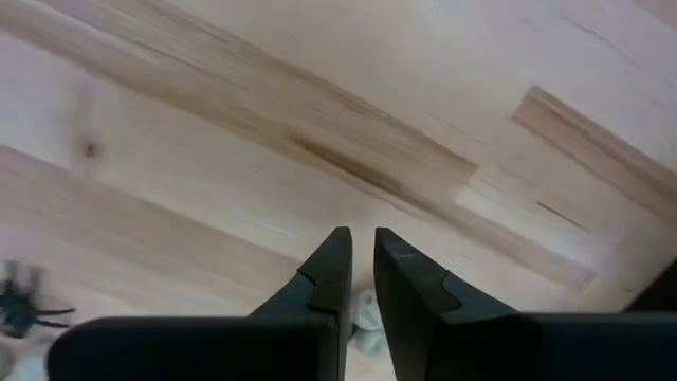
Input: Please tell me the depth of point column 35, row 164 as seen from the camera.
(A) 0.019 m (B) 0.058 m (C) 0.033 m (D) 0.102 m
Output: D
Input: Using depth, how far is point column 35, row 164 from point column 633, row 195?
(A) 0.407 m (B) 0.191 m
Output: B
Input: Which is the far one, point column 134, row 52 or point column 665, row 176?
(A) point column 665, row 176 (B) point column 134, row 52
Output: A
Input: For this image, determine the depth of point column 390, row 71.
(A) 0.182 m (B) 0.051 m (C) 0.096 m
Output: C
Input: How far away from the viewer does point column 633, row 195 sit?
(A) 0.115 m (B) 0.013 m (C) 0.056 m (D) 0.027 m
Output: A
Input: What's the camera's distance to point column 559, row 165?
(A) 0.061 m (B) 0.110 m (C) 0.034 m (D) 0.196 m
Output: B
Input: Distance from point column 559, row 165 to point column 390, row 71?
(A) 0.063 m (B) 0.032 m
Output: A
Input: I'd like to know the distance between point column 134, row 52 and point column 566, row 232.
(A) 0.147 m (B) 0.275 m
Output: A
